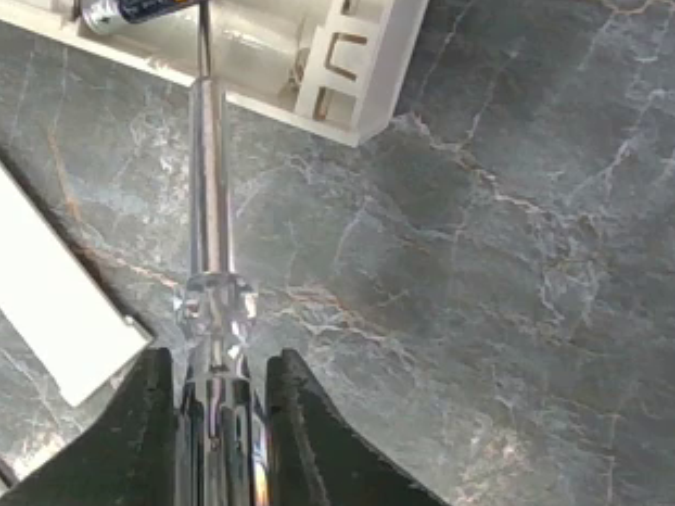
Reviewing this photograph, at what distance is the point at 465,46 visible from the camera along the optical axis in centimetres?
17.1

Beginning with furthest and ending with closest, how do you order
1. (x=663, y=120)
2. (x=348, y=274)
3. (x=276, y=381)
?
(x=348, y=274), (x=663, y=120), (x=276, y=381)

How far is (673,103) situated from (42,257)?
0.130 meters

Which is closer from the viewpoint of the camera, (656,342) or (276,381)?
(276,381)

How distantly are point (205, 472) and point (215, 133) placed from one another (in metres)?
0.055

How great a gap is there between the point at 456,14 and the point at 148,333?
0.092m

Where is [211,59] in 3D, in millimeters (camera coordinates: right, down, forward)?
(-21, -32, 154)

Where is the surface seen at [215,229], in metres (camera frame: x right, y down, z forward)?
(-0.019, -0.004, 0.143)

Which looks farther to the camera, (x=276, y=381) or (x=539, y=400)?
(x=539, y=400)

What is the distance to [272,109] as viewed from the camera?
16.0 centimetres

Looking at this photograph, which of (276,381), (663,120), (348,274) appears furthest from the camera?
(348,274)

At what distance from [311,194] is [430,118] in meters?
0.027

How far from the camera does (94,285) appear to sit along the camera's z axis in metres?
0.200

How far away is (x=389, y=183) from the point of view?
0.180 m

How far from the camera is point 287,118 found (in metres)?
0.159

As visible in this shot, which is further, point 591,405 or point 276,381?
point 591,405

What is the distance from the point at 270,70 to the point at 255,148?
0.030 meters

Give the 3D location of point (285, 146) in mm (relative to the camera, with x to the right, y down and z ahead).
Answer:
(-11, -21, 185)

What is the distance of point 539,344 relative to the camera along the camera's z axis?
7.01 inches

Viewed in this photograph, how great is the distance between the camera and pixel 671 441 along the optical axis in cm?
17.5

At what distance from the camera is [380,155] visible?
7.06 inches

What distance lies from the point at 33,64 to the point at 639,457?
0.475 feet

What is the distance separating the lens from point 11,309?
20.7cm
